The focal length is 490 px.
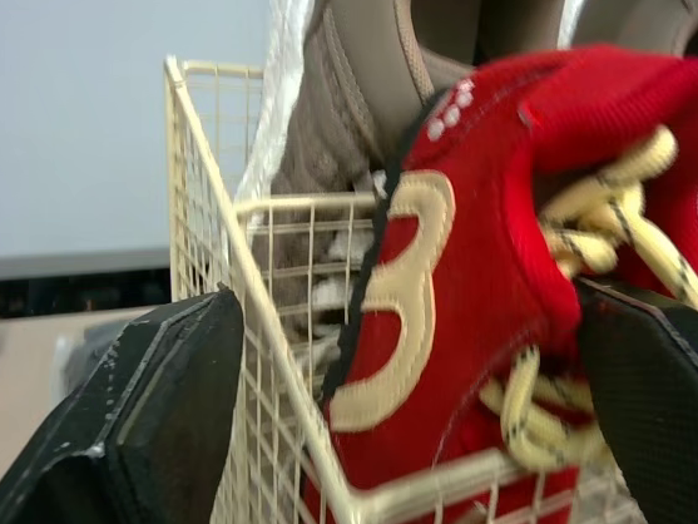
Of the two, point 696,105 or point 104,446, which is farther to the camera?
point 696,105

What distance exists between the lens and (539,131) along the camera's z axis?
0.085 metres

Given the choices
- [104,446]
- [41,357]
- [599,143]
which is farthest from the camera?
[41,357]

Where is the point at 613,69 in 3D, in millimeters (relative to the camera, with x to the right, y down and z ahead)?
(48, -35, 88)

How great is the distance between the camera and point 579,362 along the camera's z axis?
9.2 centimetres

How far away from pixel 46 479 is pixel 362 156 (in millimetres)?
115

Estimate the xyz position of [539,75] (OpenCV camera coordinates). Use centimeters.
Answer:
(3.7, -3.6, 9.4)

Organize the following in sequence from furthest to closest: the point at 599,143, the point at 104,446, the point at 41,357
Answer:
the point at 41,357
the point at 599,143
the point at 104,446

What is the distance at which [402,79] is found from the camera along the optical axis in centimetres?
13.5

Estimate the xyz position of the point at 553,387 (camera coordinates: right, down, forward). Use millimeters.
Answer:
(39, 24, 93)

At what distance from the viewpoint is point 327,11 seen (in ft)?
0.470

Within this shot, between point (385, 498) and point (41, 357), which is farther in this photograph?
point (41, 357)

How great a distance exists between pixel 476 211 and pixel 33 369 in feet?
1.358

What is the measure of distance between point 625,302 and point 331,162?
0.324 feet

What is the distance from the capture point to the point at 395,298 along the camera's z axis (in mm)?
109

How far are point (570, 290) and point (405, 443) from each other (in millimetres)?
45

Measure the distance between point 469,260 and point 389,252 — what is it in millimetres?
25

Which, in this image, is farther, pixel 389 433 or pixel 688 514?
pixel 389 433

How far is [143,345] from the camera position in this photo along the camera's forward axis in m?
0.070

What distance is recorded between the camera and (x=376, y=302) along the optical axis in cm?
11.3

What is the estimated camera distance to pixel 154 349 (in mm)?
69

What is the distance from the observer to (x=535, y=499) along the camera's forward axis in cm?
11.0
